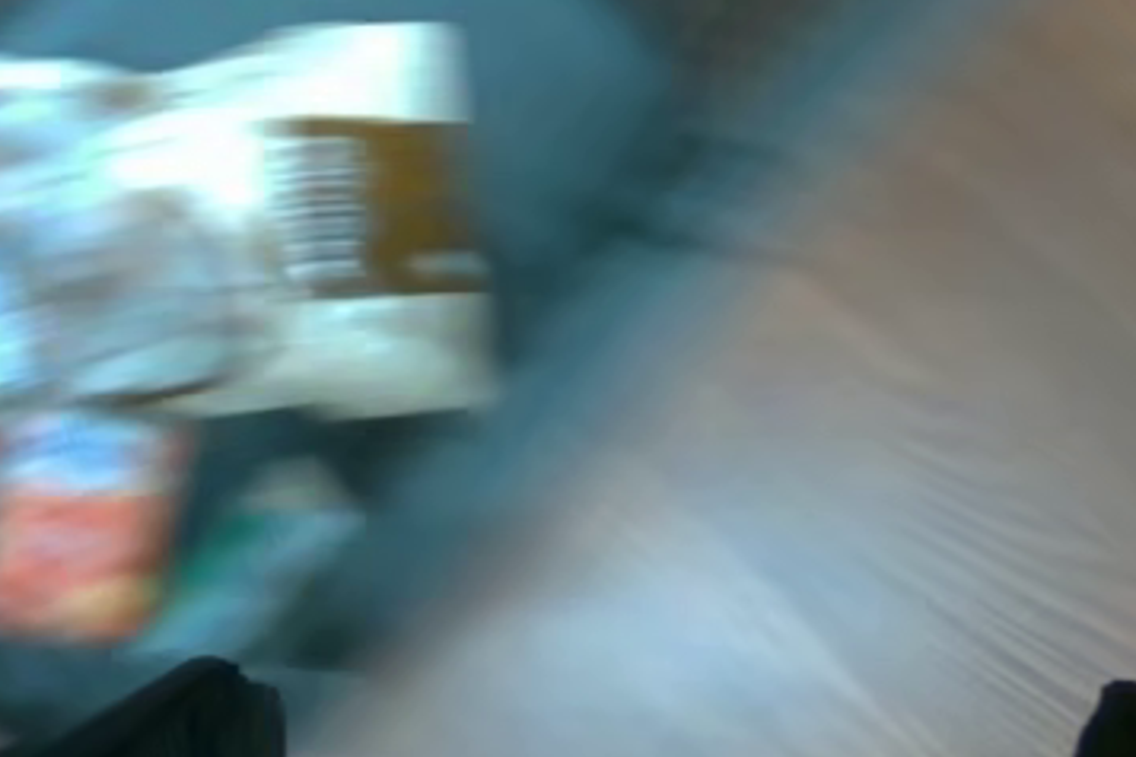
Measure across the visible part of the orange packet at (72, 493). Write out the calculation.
Physical size: about 7.9 cm
Edge pixels: (46, 638), (88, 410)
Size in the image = sqrt((88 - 46)^2 + (638 - 410)^2) = 232 px
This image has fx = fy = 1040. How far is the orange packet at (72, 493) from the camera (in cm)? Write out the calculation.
Depth = focal length * physical size / size in the image = 1040 * 7.9 / 232 = 35.4 cm
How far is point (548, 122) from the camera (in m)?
0.428
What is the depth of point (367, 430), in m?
0.395
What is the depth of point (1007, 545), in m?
0.477
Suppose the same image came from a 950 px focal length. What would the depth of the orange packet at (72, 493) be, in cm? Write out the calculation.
Depth = focal length * physical size / size in the image = 950 * 7.9 / 232 = 32.3 cm
